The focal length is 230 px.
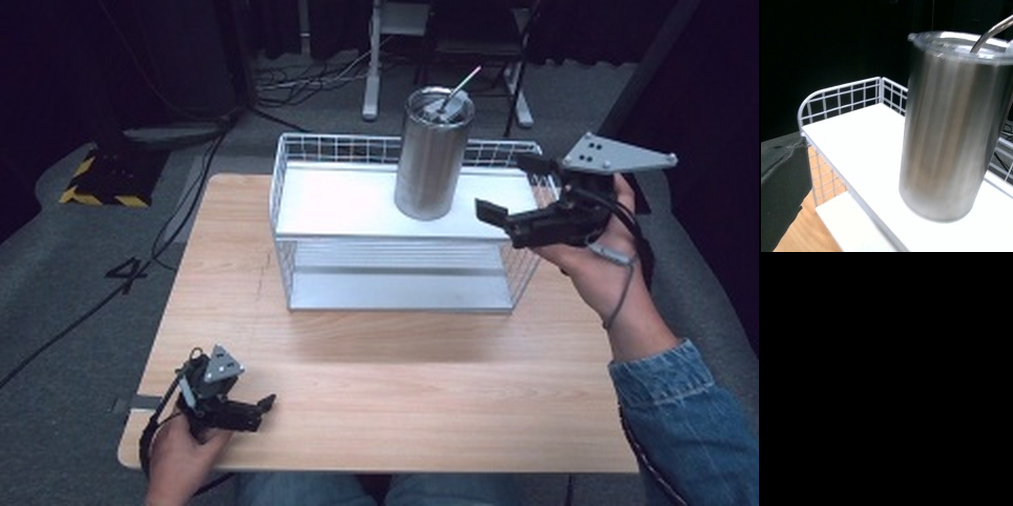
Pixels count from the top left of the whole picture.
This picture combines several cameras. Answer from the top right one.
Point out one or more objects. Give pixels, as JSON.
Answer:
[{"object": "tumbler", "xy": [958, 120]}]

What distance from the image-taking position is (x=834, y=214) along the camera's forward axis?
1.456ft

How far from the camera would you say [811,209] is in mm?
463

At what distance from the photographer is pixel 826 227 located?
0.422m

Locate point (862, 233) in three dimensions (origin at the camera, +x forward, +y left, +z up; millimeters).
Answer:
(413, 44, -194)

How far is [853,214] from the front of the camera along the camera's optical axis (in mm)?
446

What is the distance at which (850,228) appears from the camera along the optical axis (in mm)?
422

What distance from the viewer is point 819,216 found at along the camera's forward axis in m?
0.450

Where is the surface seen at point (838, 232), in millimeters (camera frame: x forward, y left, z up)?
(413, 87, -191)

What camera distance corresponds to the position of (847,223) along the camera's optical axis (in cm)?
42.8

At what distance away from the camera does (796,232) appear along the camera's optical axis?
42.3 cm
